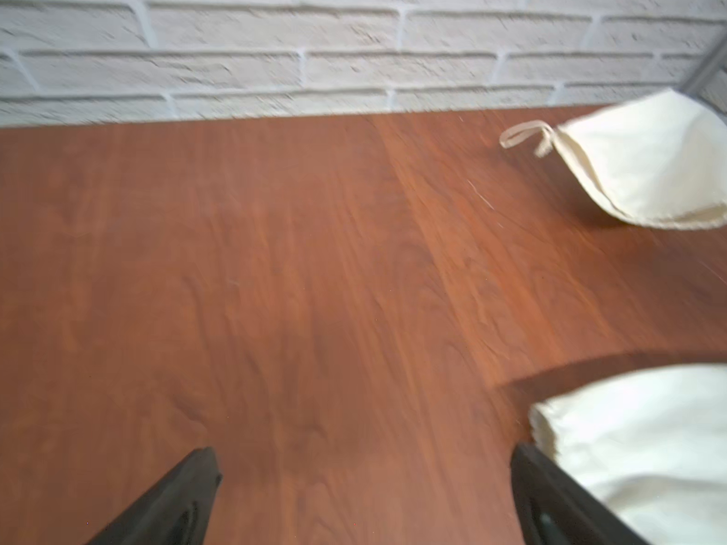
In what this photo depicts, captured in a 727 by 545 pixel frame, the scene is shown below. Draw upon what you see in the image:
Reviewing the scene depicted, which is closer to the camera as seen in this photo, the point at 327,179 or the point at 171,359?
the point at 171,359

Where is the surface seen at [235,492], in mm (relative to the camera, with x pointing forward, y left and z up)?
(210, 87, -142)

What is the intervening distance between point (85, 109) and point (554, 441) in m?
0.61

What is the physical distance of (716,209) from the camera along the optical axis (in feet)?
0.92

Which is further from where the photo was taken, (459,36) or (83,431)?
(459,36)

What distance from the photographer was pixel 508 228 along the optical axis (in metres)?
0.36

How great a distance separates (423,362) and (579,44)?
527 millimetres

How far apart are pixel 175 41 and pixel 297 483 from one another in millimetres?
459

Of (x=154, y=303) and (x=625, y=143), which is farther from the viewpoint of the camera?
(x=625, y=143)

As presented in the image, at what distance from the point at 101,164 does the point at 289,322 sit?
11.54 inches

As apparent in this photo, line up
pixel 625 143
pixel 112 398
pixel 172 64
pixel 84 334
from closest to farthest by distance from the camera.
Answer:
pixel 112 398 < pixel 84 334 < pixel 625 143 < pixel 172 64

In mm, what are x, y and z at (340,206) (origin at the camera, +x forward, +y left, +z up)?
(360, 27, 71)

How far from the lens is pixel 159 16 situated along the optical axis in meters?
0.35

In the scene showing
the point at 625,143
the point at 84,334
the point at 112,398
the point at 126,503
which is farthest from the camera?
the point at 625,143

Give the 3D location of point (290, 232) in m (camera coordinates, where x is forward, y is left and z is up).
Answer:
(0.332, 0.077, 0.040)

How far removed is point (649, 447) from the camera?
226 millimetres

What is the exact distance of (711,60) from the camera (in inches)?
21.38

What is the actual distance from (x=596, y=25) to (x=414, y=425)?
0.59 metres

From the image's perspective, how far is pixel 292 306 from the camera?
286 mm

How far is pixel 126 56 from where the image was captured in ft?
1.23

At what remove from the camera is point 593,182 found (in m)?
0.33

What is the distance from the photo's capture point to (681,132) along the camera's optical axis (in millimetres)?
377
